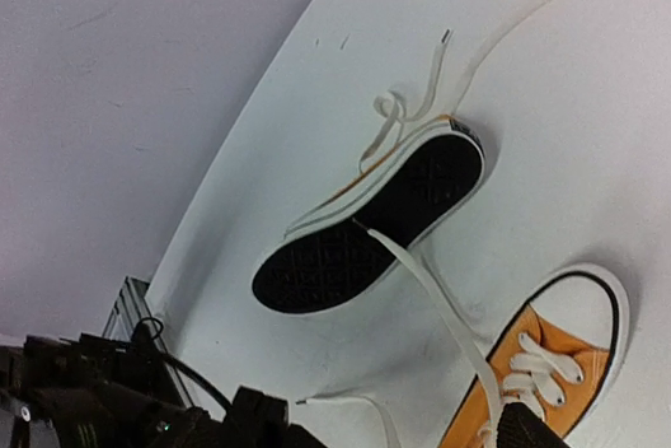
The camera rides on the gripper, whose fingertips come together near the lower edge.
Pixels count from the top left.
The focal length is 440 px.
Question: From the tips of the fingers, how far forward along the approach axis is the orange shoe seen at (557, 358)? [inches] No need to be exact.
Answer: Around 4 in forward.

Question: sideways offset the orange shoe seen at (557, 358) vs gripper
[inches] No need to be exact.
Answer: Something like 5 in right.

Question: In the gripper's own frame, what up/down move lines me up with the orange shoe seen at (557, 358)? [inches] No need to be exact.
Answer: Shift 4 in down.

